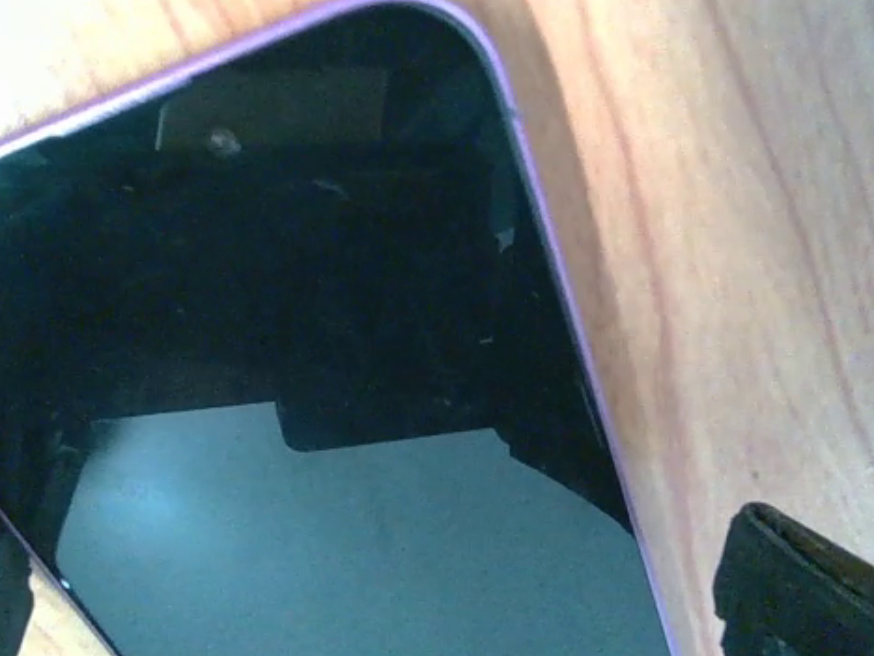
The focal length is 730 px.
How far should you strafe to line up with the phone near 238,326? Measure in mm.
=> 17 to the left
